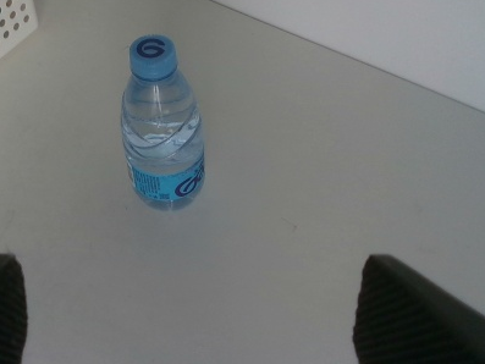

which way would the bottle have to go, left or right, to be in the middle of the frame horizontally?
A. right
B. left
A
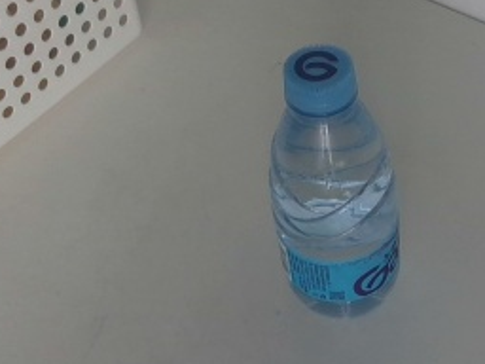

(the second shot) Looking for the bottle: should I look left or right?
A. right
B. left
A
